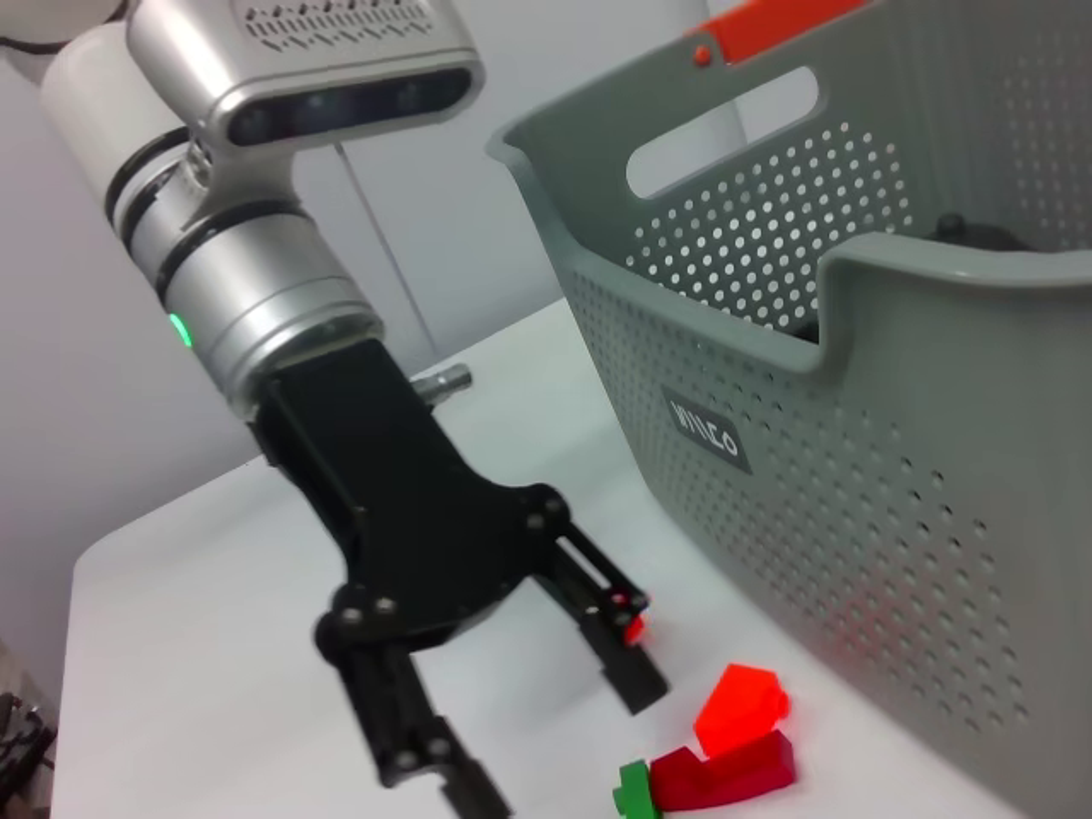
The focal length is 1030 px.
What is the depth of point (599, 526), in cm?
50.0
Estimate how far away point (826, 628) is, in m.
0.338
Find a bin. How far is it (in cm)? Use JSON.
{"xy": [956, 512], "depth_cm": 22.7}
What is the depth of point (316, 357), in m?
0.320
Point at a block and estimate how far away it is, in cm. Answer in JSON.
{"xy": [731, 744], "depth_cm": 34.3}
